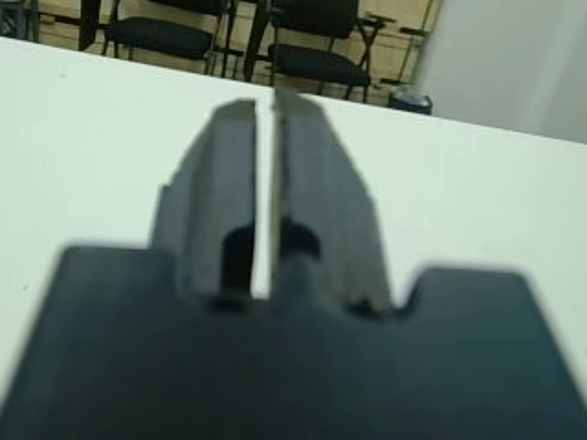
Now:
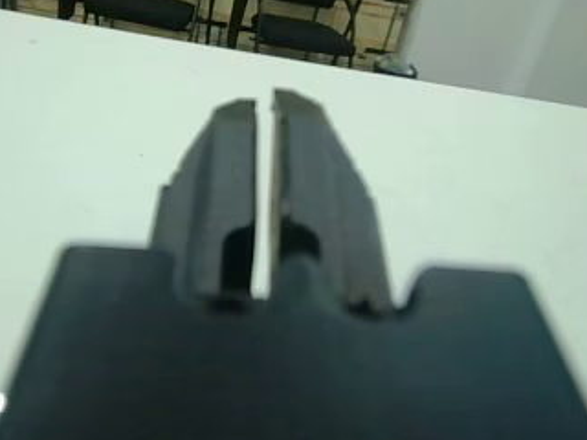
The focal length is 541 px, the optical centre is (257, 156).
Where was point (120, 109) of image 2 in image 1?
[143, 142]
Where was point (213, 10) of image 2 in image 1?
[230, 39]
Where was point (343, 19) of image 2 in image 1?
[359, 49]
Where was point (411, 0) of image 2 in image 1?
[427, 33]
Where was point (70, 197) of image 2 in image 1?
[95, 231]
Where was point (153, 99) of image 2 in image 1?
[175, 133]
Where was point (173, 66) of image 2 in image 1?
[194, 99]
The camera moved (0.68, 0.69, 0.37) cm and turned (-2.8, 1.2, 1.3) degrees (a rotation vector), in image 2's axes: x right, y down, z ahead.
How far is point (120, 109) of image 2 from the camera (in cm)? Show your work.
In image 1: (143, 142)
Lens distortion: small
Without the rotation = (143, 142) rotated by (2.8, -1.2, -1.3) degrees = (130, 118)
Disparity in x = 130 - 120 = 10 px
Pixels from centre = 130 - 257 = -127 px
Depth = (focal length * move right - pixels from centre * move ahead) / disparity = (541 * 0.68 - (-127) * 0.37) / 10 = (367.88 - (-46.99)) / 10 = 414.87 / 10 = 41.5 cm
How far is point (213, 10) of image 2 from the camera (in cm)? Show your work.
In image 1: (230, 39)
Lens distortion: small
Without the rotation = (230, 39) rotated by (2.8, -1.2, -1.3) degrees = (215, 12)
Disparity in x = 215 - 213 = 2 px, too small to triangulate
Depth by eye: about 248.4 cm
